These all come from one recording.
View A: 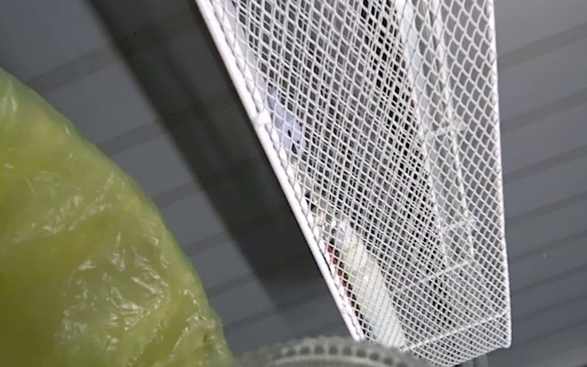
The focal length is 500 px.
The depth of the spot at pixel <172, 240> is 24.5 centimetres.
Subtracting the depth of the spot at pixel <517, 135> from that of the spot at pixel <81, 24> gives -10.2 centimetres.
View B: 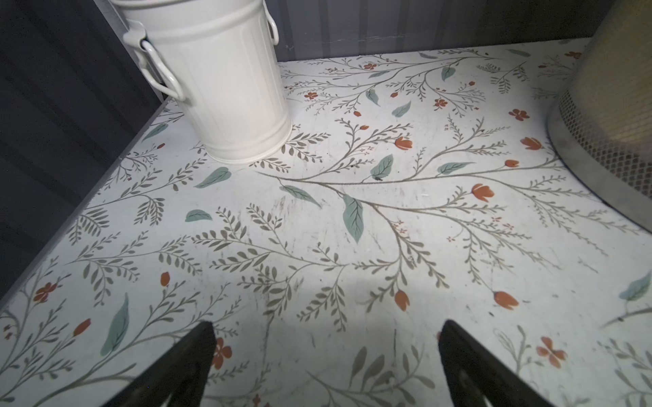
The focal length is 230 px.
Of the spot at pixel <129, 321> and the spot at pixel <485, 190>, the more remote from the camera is the spot at pixel <485, 190>.
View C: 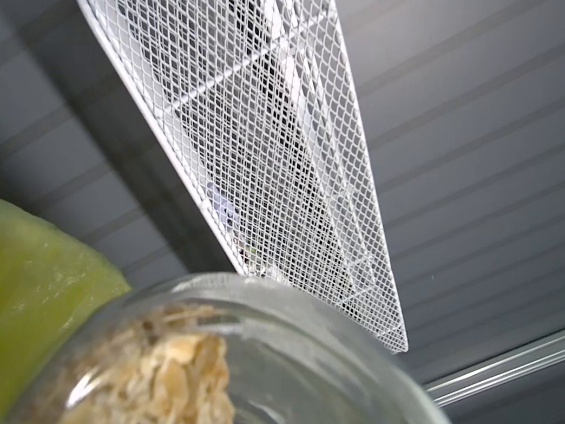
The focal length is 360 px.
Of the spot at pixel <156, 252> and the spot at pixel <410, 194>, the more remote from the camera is the spot at pixel <410, 194>.
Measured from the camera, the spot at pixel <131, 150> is 32.0 centimetres away.
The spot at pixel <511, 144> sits 44.9 centimetres from the camera.
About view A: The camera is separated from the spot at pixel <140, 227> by 22.6 centimetres.
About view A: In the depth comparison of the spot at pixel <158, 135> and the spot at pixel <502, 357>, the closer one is the spot at pixel <158, 135>.
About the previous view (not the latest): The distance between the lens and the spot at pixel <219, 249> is 16.4 centimetres.
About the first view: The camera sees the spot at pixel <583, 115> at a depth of 40.8 centimetres.
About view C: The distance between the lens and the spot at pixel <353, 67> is 34.6 centimetres.
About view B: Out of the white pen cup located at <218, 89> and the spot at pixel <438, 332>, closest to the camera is the spot at pixel <438, 332>.
